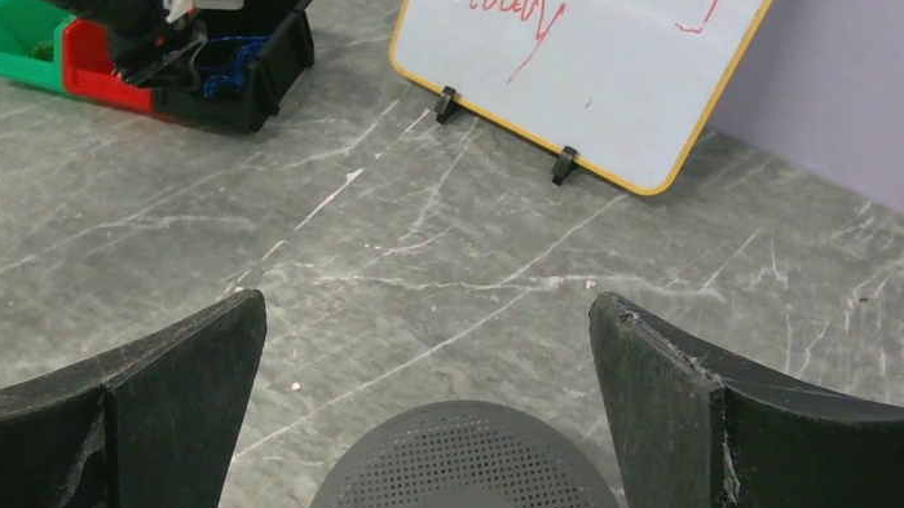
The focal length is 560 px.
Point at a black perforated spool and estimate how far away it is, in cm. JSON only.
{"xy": [463, 459], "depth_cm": 35.5}
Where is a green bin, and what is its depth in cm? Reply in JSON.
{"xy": [21, 23], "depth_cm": 68.3}
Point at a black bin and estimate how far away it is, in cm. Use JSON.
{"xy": [272, 17], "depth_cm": 67.5}
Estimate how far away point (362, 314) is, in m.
0.491
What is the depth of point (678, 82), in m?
0.498
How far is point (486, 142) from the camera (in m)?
0.611
